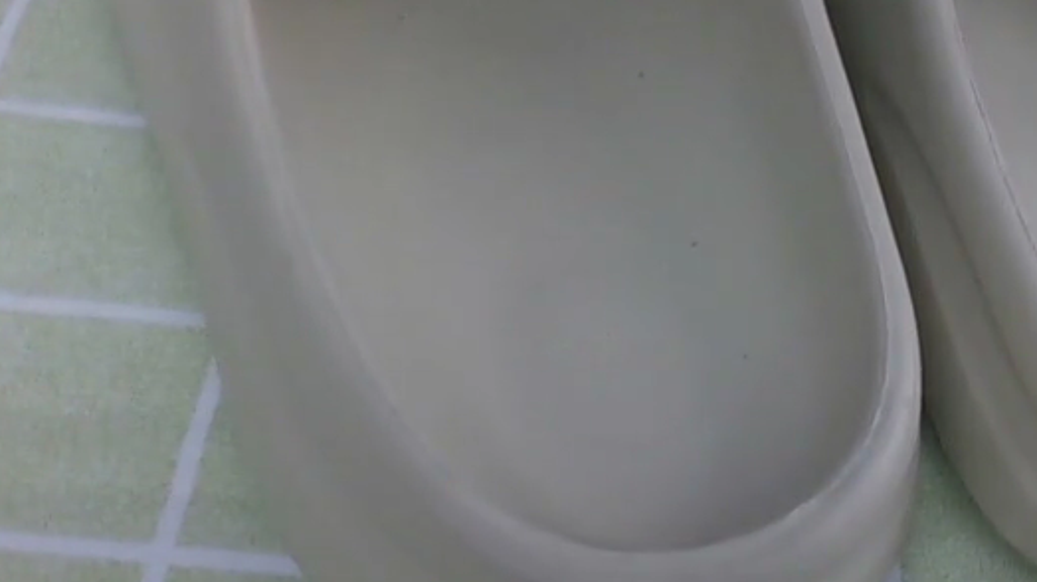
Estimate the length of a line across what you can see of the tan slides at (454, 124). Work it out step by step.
True span ≈ 9.9 cm
Edge pixels: (173, 191), (832, 35)
Apparent span = √((832 − 173)² + (191 − 35)²) = 677 px
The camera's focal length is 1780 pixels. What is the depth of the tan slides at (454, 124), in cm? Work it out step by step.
Distance from the camera = focal length × true span ÷ apparent span = 1780 × 9.9 ÷ 677 = 26.0 cm
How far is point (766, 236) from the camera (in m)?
0.281
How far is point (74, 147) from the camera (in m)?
0.318
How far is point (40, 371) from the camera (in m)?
0.284
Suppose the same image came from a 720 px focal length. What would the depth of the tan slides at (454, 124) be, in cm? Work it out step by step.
Distance from the camera = focal length × true span ÷ apparent span = 720 × 9.9 ÷ 677 = 10.5 cm
